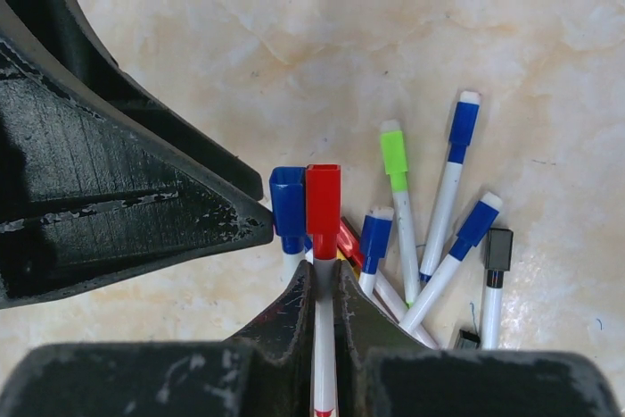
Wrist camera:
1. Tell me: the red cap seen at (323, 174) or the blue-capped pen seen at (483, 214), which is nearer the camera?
red cap
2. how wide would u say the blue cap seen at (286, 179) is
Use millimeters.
11
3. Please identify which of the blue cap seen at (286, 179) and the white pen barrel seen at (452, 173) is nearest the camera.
blue cap
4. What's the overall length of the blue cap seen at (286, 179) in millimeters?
33
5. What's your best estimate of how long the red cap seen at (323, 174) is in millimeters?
34
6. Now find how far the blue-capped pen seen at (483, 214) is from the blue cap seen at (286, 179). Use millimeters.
127
